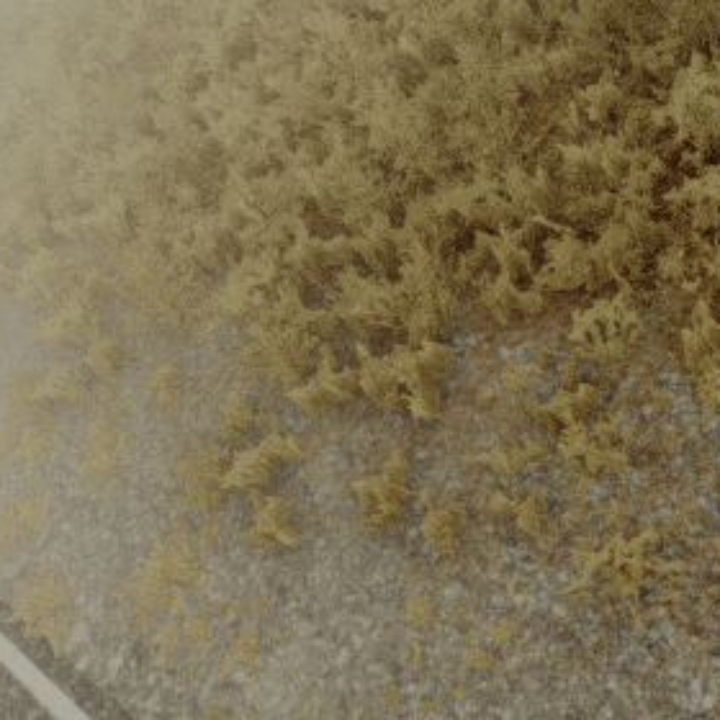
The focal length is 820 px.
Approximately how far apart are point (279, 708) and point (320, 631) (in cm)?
54

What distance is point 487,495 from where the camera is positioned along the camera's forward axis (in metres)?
4.90

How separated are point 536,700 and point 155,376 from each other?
150 inches

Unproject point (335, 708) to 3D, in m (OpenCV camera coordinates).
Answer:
(-0.17, 2.08, 4.84)

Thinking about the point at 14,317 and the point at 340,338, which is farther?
the point at 14,317

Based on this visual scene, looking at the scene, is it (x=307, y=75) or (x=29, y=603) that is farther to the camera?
(x=307, y=75)

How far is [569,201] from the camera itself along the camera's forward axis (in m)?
5.66

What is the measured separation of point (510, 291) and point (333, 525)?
73.9 inches

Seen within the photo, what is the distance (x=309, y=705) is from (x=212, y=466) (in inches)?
71.0

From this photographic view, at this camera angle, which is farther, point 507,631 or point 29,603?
point 29,603

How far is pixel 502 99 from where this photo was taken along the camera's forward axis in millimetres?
5979

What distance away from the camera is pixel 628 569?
4.01m

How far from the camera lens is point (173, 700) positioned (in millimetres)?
5465

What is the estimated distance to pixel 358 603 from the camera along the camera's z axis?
5047mm

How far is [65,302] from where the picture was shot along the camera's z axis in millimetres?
7458

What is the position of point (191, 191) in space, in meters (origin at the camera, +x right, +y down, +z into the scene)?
(-1.44, -1.39, 6.78)

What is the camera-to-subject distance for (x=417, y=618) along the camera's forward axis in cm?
477

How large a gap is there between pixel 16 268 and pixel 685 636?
312 inches

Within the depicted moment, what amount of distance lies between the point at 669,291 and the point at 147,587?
4.03 metres

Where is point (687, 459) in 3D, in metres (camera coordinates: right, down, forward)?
(1.62, 0.52, 4.40)

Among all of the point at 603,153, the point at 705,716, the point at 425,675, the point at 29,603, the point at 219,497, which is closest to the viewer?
the point at 705,716

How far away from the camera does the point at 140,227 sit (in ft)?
25.2

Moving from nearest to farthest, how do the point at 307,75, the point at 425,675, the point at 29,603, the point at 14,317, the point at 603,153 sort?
1. the point at 425,675
2. the point at 603,153
3. the point at 29,603
4. the point at 307,75
5. the point at 14,317
